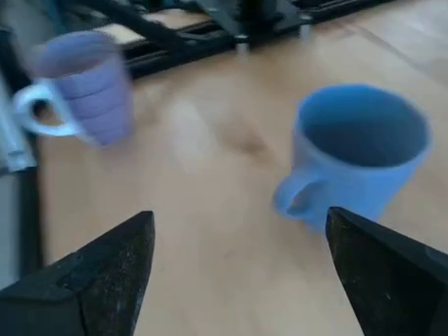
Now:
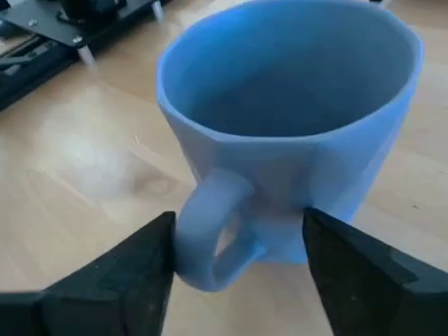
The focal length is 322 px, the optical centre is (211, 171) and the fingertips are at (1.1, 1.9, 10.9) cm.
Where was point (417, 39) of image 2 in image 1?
[431, 135]
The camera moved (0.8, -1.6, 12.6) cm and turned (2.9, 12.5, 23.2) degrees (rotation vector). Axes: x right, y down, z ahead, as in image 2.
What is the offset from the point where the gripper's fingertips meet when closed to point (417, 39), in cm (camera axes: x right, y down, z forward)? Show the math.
In image 1: (431, 135)
Lens distortion: small
Corrected for the turn = (431, 135) rotated by (-2.9, -12.5, -23.2) degrees = (316, 93)
Disparity in x = 316 − 417 = -101 px
Pixels from centre = 316 − 211 = 105 px
Depth = (focal length × move right − pixels from centre × move ahead) / disparity = (322 × 0.8 − 105 × 12.6) / (-101) = (257.6 − 1323) / (-101) = -1065.4 / (-101) = 10.5 cm
Right of the camera = (x − centre x) × depth / focal length = (417 − 211) × 10.5 / 322 = 6.7 cm
Down from the camera = (y − centre y) × depth / focal length = (39 − 171) × 10.5 / 322 = -4.3 cm
Offset = (right, down, depth) − fingertips = (6.7, -4.3, 10.5) − (1.1, 1.9, 10.9) = (5.6, -6.2, -0.4) cm
Between the fingers? no
